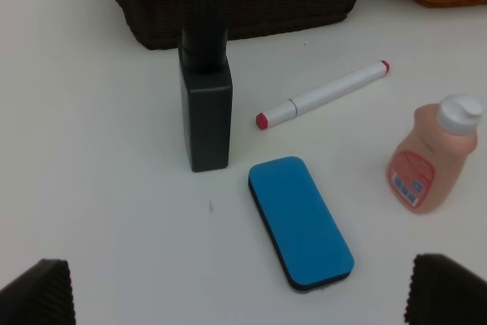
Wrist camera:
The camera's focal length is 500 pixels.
Prompt: If a reach ended at the bottle at pixel (425, 167) instead of the marker at pixel (349, 83), which way must the arm go to fix it, left or right?
[a] right
[b] left
Response: b

Prompt: The marker at pixel (349, 83) gets reached by a sideways scan starting at the image centre if the scan goes which way, left or right?
[a] right
[b] left
Response: a

Prompt: To widen the gap between the blue eraser block at pixel (315, 255) and the bottle at pixel (425, 167) by nudging only the bottle at pixel (425, 167), which side of the bottle at pixel (425, 167) do you touch, right or left, in the camera's view?
[a] right
[b] left
Response: b

Prompt: Suppose the image is mirrored top-to-bottom; is the bottle at pixel (425, 167) then positioned lower in it than the marker at pixel (349, 83)?
[a] yes
[b] no
Response: b

Prompt: Pick true or false: in the wrist camera view, the gripper is to the left of the blue eraser block at pixel (315, 255).
[a] false
[b] true
Response: b

